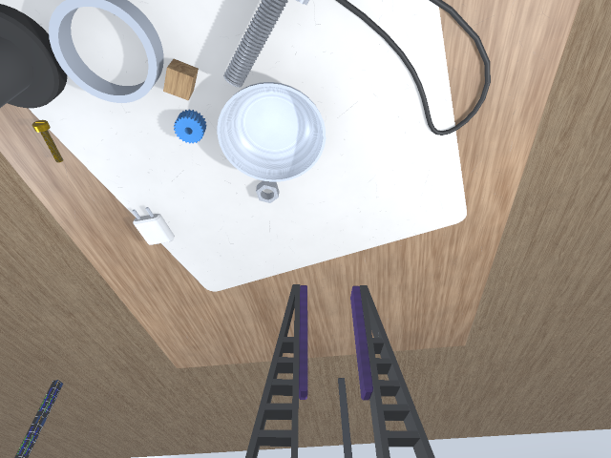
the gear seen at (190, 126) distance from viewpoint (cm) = 38
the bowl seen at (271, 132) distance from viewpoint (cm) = 40
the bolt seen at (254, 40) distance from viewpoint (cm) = 31
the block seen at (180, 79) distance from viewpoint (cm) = 34
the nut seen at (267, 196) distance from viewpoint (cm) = 46
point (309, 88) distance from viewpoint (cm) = 38
